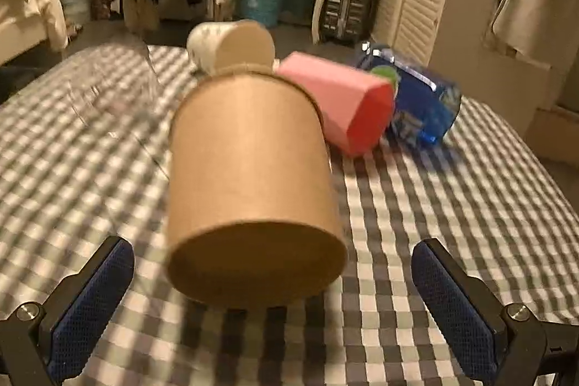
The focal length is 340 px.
**Hey, how wide's the brown paper cup at 255,230, in centimetres?**
6.3 centimetres

**The brown paper cup at 255,230 — how long is it, in centimetres?**
10.6 centimetres

**Ranking the brown paper cup at 255,230 and the blue plastic bottle by distance from the camera, which comes out farther?**
The blue plastic bottle

